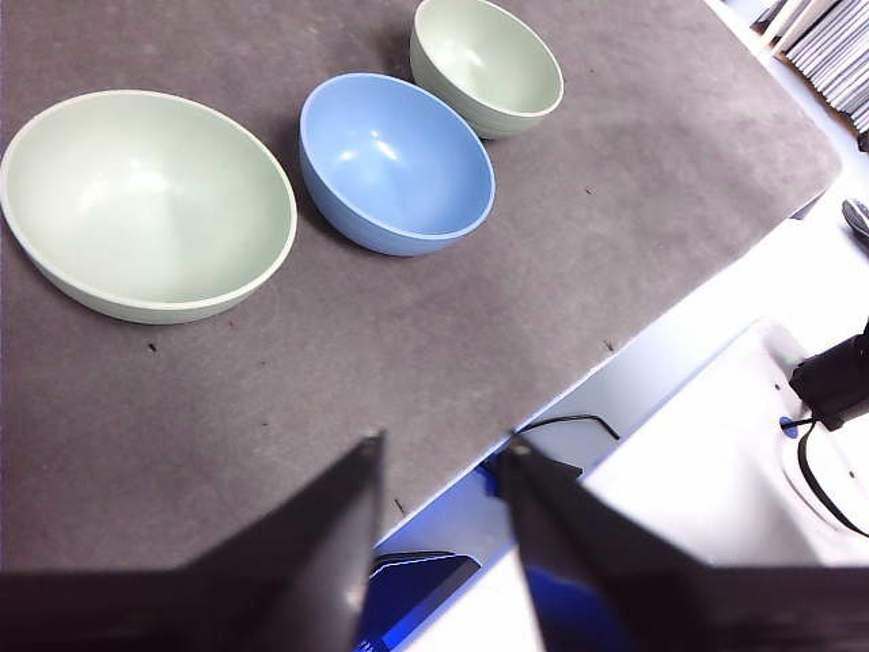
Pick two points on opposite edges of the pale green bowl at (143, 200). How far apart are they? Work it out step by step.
True span: about 13.8 cm
Edge pixels: (51, 107), (243, 299)
Span in the image = sqrt((243 - 51)^2 + (299 - 107)^2) = 272 px
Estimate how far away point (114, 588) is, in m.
0.056
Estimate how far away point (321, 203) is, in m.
0.393
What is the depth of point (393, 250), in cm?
40.1
